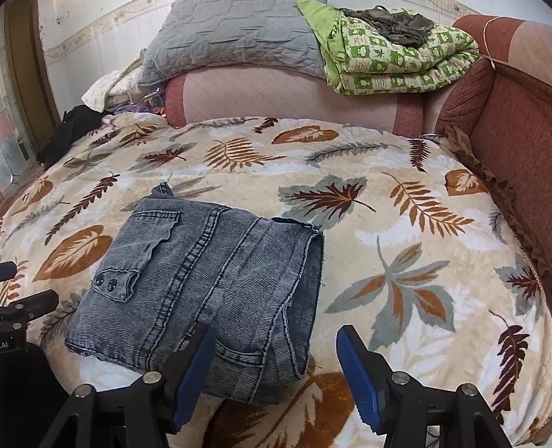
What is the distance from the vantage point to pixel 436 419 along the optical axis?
53mm

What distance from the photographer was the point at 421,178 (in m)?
0.44

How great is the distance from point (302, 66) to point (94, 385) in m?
0.78

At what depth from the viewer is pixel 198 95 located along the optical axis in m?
0.67

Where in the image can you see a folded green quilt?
(396,57)

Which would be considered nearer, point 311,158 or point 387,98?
point 311,158

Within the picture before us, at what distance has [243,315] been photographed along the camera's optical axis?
0.20 meters

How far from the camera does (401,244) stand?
30.7cm

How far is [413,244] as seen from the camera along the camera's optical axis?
308 mm

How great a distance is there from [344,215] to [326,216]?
2.8cm

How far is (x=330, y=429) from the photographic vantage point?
155 mm

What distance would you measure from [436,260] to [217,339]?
287 millimetres

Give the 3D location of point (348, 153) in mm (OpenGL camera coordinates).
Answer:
(154, 155, -506)

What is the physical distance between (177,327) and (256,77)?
0.68 m

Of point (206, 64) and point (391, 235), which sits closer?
point (391, 235)

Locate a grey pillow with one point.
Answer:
(237, 37)

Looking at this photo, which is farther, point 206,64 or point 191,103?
point 191,103

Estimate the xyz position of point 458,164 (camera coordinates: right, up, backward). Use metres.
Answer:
(0.455, 0.170, -0.496)

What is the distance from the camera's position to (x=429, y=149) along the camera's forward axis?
1.849ft
